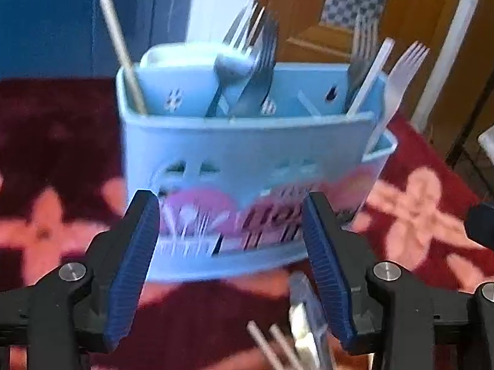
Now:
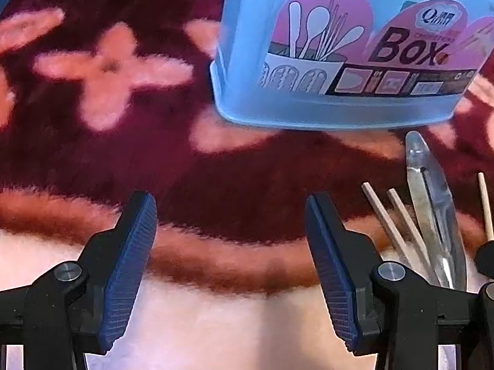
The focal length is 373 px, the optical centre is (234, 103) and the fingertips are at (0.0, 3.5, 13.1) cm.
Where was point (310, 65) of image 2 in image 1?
[192, 240]
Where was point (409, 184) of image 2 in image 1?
[290, 319]
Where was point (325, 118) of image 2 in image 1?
[220, 268]
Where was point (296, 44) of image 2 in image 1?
[175, 229]
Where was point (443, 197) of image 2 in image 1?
[318, 328]
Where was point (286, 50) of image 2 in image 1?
[169, 234]
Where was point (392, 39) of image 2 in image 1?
[258, 213]
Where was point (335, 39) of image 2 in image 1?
[207, 222]
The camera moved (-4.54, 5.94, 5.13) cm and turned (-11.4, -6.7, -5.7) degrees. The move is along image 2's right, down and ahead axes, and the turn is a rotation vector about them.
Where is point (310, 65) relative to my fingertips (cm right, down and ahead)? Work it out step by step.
In image 1: (192, 240)
Lens distortion: too large to triangulate
Depth ~ 19.1 cm
Right of the camera = (x - centre x) * depth / focal length = (310 - 234) * 19.1 / 373 = 3.9 cm
Down from the camera = (y - centre y) * depth / focal length = (65 - 103) * 19.1 / 373 = -1.9 cm
Offset = (right, down, depth) - fingertips = (3.9, -1.9, 19.1) - (0.0, 3.5, 13.1) = (3.9, -5.4, 6.0) cm
Between the fingers? no
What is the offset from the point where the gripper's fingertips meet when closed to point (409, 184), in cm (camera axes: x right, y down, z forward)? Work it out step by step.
In image 1: (290, 319)
Lens distortion: too large to triangulate
Depth ~ 19.2 cm
Right of the camera ~ 10.0 cm
Down from the camera ~ 4.6 cm
Offset = (right, down, depth) - fingertips = (10.0, 4.6, 19.2) - (0.0, 3.5, 13.1) = (10.0, 1.1, 6.1) cm
Between the fingers? no
